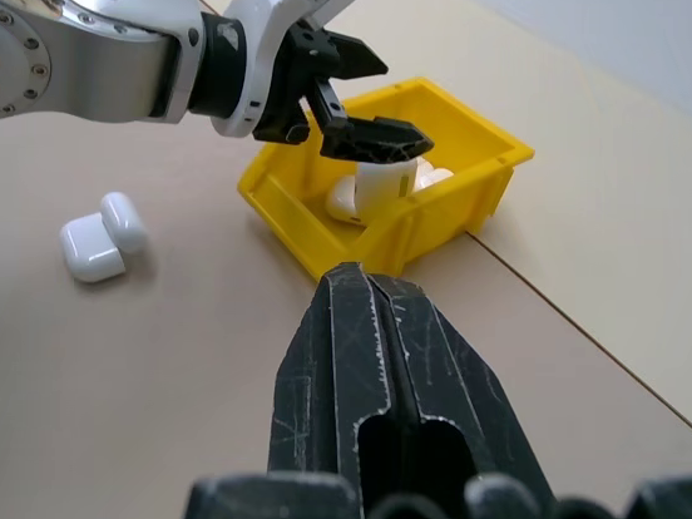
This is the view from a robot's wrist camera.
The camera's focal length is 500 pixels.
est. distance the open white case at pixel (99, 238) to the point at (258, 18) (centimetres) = 18
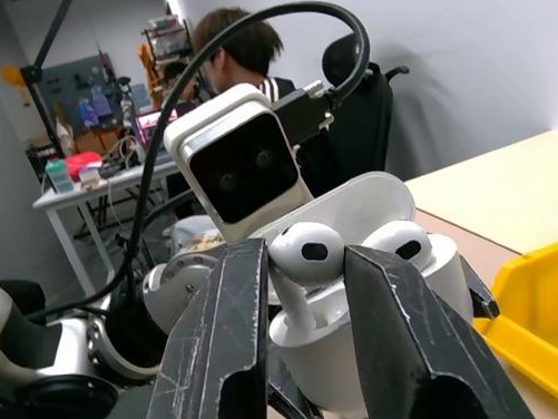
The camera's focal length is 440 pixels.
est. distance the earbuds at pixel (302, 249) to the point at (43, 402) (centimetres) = 27
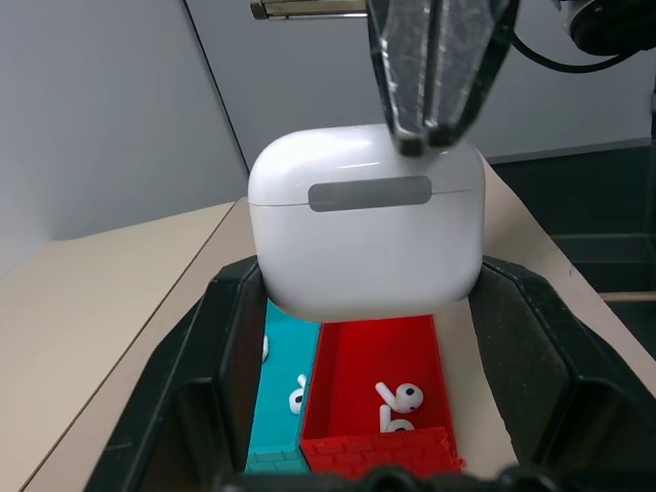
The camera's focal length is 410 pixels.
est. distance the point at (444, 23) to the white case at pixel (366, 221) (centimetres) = 4
